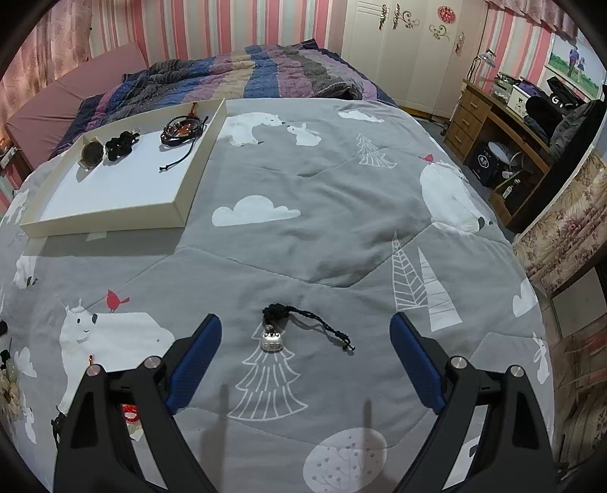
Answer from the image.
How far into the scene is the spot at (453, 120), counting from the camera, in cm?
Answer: 166.6 centimeters.
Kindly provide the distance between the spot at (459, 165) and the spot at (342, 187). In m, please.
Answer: 2.096 meters.
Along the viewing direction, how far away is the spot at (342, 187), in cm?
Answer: 23.6 centimeters.
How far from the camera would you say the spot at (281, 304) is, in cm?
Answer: 16.7 centimeters.
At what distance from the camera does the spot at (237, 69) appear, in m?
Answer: 1.160 meters.
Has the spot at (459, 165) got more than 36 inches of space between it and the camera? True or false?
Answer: True.
